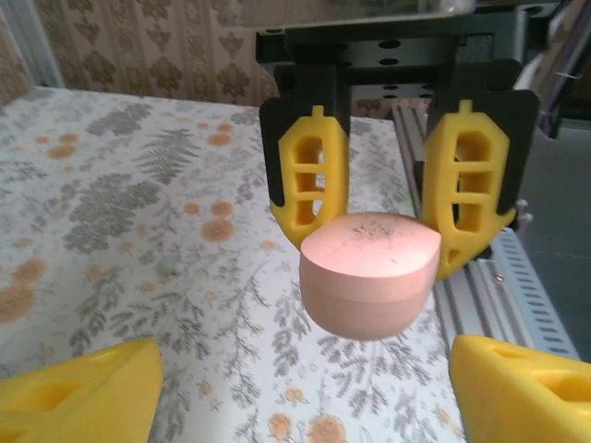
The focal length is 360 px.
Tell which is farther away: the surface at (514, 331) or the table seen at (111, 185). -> the table seen at (111, 185)
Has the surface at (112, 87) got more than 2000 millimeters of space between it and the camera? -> no
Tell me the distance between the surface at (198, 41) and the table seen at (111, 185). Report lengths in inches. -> 14.2 inches
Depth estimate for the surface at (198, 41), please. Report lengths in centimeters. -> 68.5 centimeters
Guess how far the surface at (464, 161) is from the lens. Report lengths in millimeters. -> 123 millimeters
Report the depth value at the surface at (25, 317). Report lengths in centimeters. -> 34.2 centimeters
